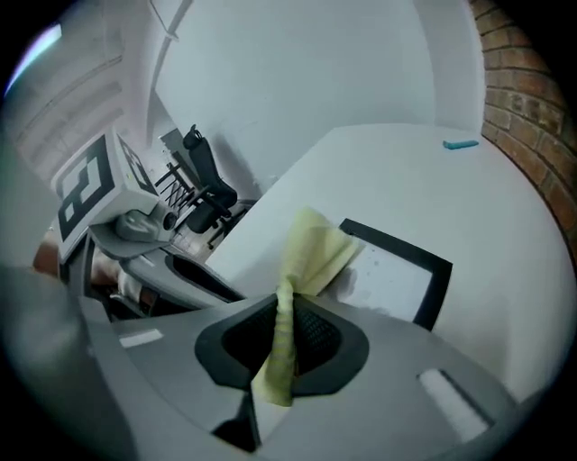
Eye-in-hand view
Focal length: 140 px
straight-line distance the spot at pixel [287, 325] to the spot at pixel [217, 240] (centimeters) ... 170
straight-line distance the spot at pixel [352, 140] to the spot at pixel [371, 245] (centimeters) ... 35
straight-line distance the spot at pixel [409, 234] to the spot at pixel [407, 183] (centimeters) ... 10
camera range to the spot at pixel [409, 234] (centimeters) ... 11
